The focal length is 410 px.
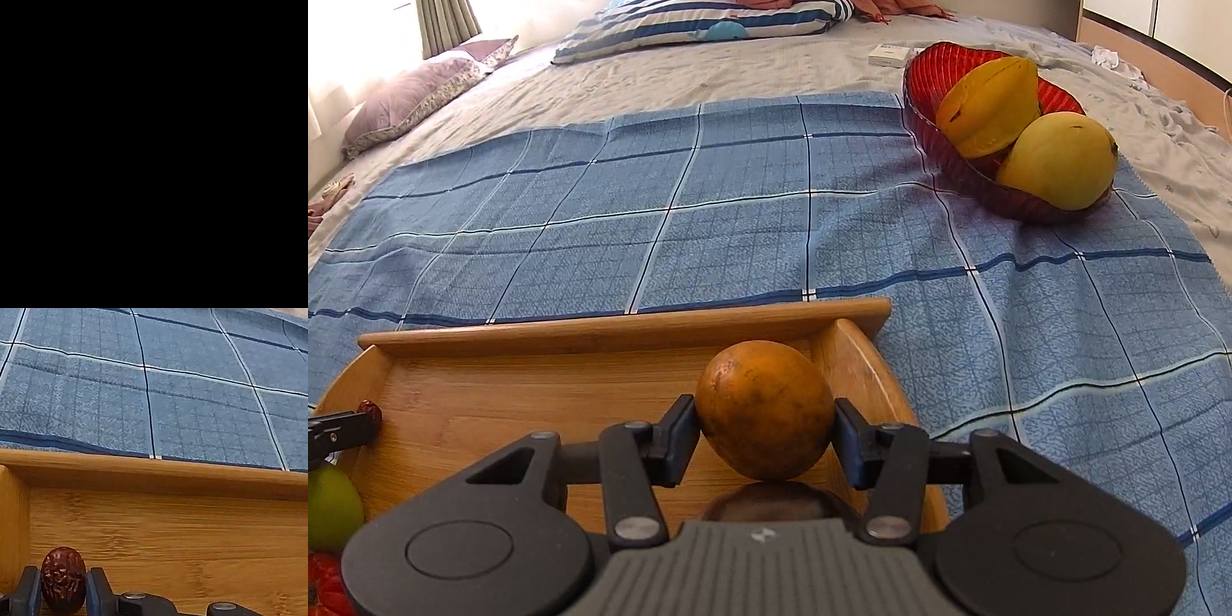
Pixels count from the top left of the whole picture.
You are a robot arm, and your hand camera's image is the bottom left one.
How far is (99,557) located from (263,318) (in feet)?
1.397

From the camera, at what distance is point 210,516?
0.760 ft

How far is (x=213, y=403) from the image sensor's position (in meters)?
0.329

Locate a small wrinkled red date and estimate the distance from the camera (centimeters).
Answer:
(62, 584), 15.5 centimeters

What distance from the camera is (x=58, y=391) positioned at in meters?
0.275

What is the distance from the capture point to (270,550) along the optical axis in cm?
22.8

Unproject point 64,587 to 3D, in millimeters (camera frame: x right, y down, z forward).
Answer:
(-34, 50, 154)

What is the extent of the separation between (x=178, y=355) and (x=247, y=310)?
0.191 meters

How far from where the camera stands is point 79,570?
160mm

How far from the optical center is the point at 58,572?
0.156m

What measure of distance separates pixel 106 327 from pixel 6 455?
0.214 metres

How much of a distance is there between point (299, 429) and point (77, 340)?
0.208 meters

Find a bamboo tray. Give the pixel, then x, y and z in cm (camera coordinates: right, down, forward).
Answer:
(205,483), at (3.0, 1.2, 23.5)

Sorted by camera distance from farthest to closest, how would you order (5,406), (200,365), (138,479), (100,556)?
(200,365)
(5,406)
(138,479)
(100,556)

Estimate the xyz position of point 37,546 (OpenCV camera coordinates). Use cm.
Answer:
(-5.4, 4.0, 18.4)

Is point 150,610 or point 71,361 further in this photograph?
point 71,361

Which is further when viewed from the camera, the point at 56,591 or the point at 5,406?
the point at 5,406

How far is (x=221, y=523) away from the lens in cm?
23.0

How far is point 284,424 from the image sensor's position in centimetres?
34.7
